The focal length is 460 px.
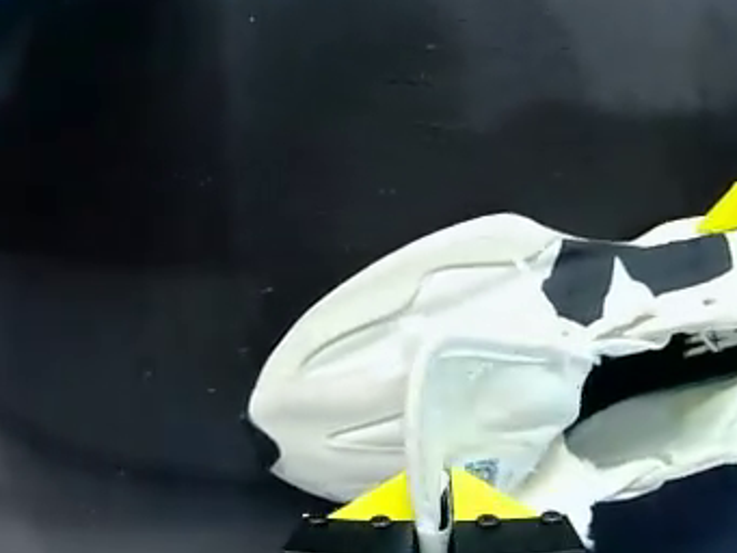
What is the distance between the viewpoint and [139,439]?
0.212 m

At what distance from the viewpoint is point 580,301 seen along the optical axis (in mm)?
133

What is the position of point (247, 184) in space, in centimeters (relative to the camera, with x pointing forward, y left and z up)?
(20.5, 5.7, 4.2)

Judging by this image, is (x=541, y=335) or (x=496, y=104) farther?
(x=496, y=104)

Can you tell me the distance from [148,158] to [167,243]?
4.3cm

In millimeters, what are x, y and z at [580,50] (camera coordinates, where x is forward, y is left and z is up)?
(202, -107, 122)

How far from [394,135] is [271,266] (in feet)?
0.270

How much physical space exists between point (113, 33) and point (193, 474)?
0.239m

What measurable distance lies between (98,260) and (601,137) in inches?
10.43

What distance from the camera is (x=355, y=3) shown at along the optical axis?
0.654ft

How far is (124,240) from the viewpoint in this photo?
0.205 m

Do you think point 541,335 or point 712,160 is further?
point 712,160

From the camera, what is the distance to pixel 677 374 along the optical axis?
0.174 m

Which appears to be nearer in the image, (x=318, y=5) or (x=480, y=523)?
(x=480, y=523)

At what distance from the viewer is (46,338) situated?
0.208 m

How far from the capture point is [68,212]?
204mm

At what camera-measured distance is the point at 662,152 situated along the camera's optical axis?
206 millimetres

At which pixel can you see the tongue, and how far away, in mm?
(429, 405), 114 mm
